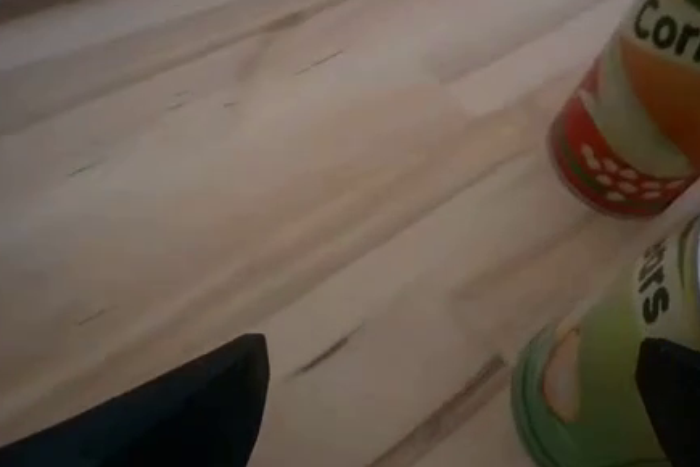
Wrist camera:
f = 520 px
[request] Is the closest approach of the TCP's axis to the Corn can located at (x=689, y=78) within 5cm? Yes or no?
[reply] No
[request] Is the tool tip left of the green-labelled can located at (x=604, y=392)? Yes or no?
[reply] Yes
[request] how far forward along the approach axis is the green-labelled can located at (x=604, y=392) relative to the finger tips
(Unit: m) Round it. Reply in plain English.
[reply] In the gripper's forward direction, the gap from the tips to the green-labelled can located at (x=604, y=392) measures 0.02m.
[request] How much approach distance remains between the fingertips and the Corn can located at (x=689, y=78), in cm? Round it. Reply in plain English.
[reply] For the fingertips to be even with the Corn can located at (x=689, y=78), the arm must advance 8cm.
